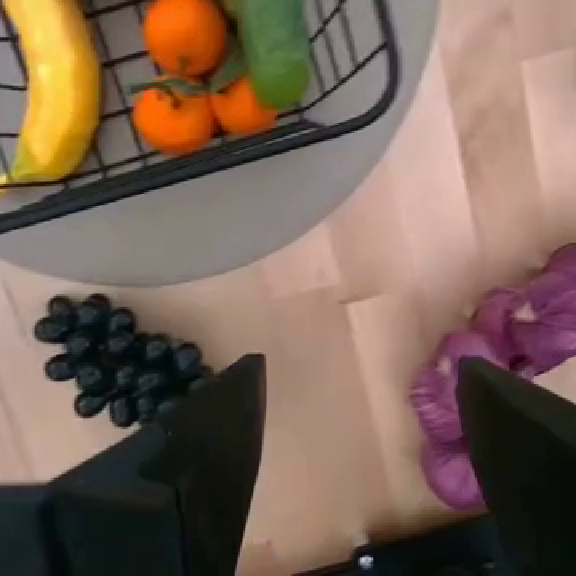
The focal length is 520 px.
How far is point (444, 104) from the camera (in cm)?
32.6
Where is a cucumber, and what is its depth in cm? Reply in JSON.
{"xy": [261, 24], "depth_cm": 24.6}
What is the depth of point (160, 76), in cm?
31.2
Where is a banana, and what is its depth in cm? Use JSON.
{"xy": [55, 40], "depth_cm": 27.1}
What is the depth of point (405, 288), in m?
0.348
